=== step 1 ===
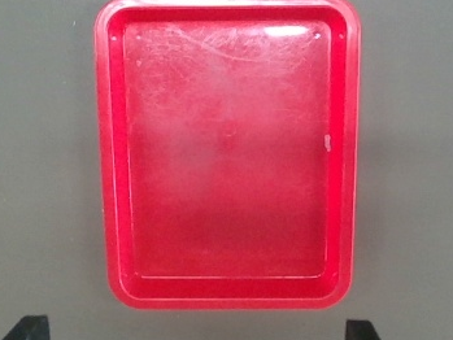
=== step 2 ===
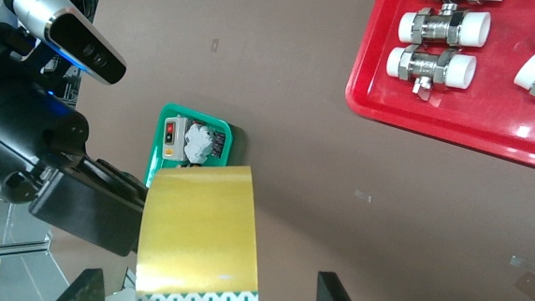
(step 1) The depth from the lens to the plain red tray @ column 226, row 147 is 0.552 metres.
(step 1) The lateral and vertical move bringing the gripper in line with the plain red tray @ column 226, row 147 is 0.004 metres to the right and 0.015 metres up.
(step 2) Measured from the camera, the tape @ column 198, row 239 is 0.183 metres away.
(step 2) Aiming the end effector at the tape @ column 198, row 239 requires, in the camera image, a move up.
